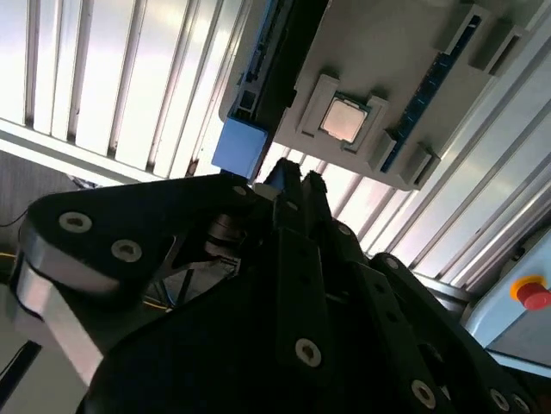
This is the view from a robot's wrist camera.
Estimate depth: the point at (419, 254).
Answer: 15.9 inches
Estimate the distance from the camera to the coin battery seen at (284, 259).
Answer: no coin battery in view
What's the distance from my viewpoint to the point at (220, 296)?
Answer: 3.0 inches
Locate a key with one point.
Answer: not in the image
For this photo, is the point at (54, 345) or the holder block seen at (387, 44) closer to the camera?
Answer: the point at (54, 345)
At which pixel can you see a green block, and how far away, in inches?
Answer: not in view
